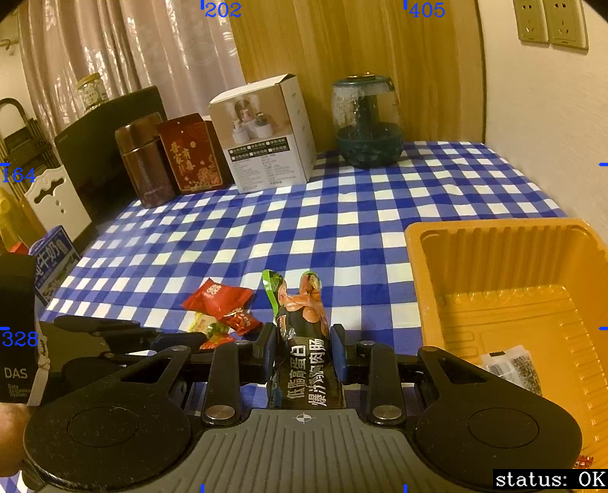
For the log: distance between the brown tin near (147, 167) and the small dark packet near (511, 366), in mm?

647

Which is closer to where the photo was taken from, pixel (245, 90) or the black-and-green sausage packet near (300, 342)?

black-and-green sausage packet near (300, 342)

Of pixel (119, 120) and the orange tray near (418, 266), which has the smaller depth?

orange tray near (418, 266)

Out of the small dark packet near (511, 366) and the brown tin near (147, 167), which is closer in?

small dark packet

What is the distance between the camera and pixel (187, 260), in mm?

378

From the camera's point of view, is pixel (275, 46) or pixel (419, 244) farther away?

pixel (275, 46)

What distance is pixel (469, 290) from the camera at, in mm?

235

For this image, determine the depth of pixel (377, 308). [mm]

252

